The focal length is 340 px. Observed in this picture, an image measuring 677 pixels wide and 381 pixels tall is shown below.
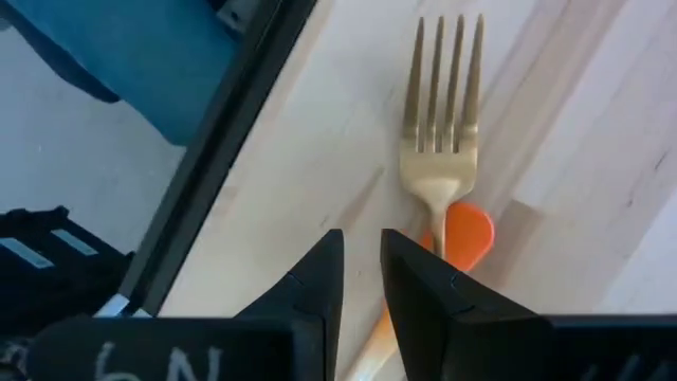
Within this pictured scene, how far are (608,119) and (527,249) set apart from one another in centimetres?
5.1

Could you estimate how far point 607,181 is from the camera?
0.376ft

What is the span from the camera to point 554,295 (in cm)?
11.8

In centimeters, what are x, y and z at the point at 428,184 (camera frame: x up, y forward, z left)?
(0.1, 12.2, -3.3)

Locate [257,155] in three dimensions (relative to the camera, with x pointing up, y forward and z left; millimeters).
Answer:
(12, 134, 31)

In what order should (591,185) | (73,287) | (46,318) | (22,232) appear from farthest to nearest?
(22,232) → (73,287) → (46,318) → (591,185)

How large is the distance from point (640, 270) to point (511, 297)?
42 mm

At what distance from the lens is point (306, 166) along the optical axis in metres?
0.13

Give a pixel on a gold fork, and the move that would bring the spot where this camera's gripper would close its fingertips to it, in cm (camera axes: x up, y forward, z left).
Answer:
(439, 169), offset (2.5, 1.3, -2.6)

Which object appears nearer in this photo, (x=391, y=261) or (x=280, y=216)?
(x=391, y=261)

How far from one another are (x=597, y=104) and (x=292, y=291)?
0.386 feet

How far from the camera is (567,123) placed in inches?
4.58

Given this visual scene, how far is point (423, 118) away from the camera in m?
0.12

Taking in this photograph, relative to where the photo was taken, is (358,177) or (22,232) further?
(22,232)

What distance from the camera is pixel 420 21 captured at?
12.2 centimetres

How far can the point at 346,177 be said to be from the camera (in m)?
0.13

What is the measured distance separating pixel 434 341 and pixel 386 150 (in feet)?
0.24

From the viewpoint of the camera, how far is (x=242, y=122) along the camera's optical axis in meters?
0.14
